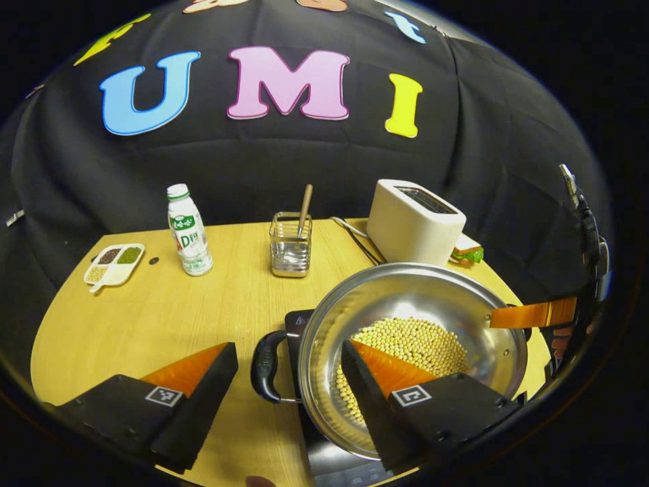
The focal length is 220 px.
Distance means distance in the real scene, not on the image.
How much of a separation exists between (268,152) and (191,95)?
0.314 meters

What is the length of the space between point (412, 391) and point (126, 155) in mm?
775

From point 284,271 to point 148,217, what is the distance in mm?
527

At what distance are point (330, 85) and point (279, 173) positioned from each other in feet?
1.195

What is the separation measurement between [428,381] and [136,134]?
30.27 inches

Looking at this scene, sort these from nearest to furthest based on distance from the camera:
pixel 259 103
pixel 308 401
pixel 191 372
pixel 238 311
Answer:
pixel 191 372
pixel 308 401
pixel 238 311
pixel 259 103

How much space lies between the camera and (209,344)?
253mm

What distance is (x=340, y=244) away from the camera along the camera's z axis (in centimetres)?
51.8

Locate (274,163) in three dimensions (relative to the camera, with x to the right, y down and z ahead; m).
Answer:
(-0.141, -0.275, 0.597)

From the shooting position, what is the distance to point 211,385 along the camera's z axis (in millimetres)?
80

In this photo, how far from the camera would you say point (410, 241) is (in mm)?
374

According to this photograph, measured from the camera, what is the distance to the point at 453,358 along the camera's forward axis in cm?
19.6

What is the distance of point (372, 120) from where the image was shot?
0.590 meters

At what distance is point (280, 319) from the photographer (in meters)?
0.316

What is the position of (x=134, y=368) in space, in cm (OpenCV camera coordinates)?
(-26.8, 21.5, 17.1)

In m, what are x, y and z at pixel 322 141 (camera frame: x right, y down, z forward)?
(0.004, -0.353, 0.599)

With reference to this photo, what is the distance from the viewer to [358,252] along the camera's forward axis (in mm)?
494

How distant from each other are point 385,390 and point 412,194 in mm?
447

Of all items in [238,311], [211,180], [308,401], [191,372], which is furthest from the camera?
[211,180]

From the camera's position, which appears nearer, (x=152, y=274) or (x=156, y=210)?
(x=152, y=274)

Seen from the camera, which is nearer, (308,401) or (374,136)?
(308,401)

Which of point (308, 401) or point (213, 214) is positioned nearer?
point (308, 401)

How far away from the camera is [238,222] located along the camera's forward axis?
66.8 centimetres
